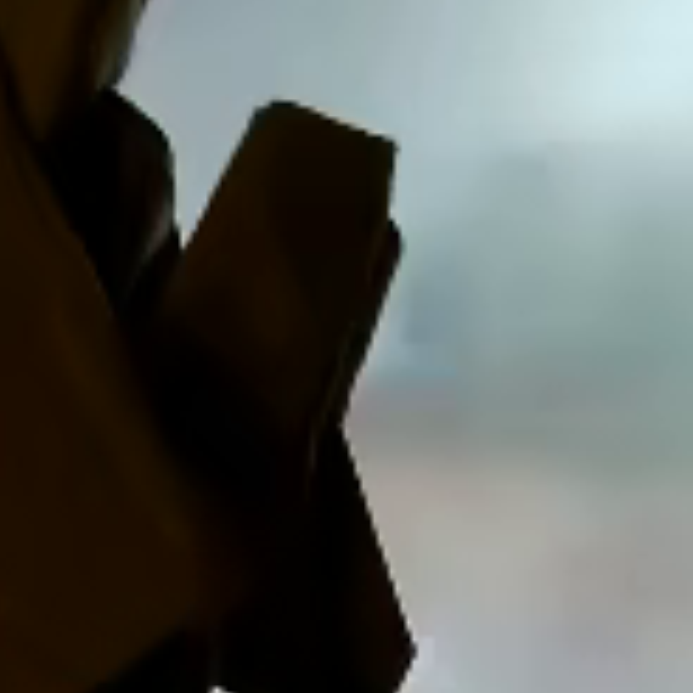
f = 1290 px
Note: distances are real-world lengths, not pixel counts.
**What is the distance between point (x=464, y=25) and point (x=662, y=25), measured point to point? No need to be exact.**
about 4 cm

**Which sits closer to the camera, point (x=650, y=81) or point (x=228, y=47), in this frame?**
point (x=650, y=81)

**What's the depth to point (x=662, y=25)? No need to be exact.**
about 26 cm

**Tell me how far into the scene point (x=577, y=447) sits, measured from the camera. No need to be exact.**
about 26 cm

**Estimate the camera's range to point (x=616, y=639). No need to be exact.**
about 25 cm

**Estimate the true distance between point (x=436, y=81) and point (x=650, y=81). No need to be exact.**
about 5 cm

